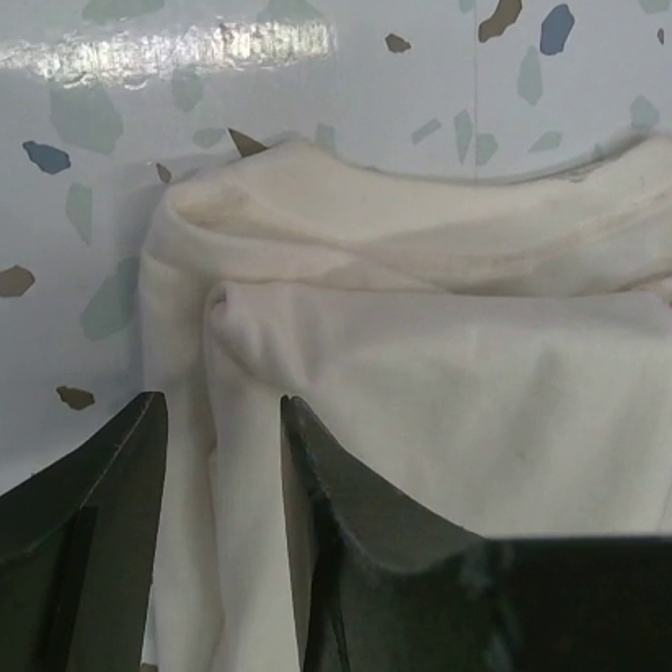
Operator: To grab the cream shirt at 460,362, do I steer left or right?
Robot: Right.
